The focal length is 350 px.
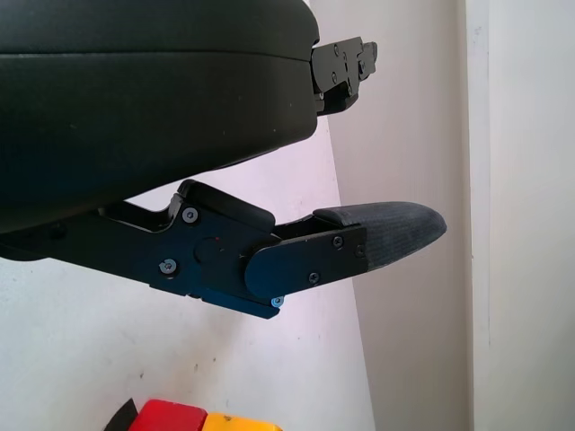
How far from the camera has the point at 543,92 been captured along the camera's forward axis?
1.545ft

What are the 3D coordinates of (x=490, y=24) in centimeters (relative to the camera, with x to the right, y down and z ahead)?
(27.1, -24.9, 46.2)

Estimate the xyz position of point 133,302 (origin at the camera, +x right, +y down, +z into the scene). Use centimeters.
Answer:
(-9.7, 5.7, 22.2)

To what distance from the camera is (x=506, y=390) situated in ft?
2.065

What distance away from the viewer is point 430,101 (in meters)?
0.516

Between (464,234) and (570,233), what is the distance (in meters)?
0.140

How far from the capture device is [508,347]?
60.0 cm

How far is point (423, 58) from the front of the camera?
50.0 cm

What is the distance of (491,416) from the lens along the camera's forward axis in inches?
25.84

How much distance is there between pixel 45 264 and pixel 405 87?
0.504 metres

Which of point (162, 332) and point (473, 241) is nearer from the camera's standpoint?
point (162, 332)

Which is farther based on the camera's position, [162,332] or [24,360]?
[162,332]

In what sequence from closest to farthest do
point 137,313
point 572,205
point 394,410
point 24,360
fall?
point 24,360
point 137,313
point 572,205
point 394,410

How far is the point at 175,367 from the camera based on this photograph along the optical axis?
0.827 ft

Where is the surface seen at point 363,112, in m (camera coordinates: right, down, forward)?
(0.121, -0.158, 0.555)

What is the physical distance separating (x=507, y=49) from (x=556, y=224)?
0.262m

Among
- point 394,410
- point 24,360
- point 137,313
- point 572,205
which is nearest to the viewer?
point 24,360

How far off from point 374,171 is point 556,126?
0.828ft

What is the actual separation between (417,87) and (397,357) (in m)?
0.505

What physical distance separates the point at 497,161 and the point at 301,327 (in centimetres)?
37.2

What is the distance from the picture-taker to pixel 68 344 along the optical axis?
0.180m

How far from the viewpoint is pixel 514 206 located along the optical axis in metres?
0.526

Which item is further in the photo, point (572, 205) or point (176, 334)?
point (572, 205)
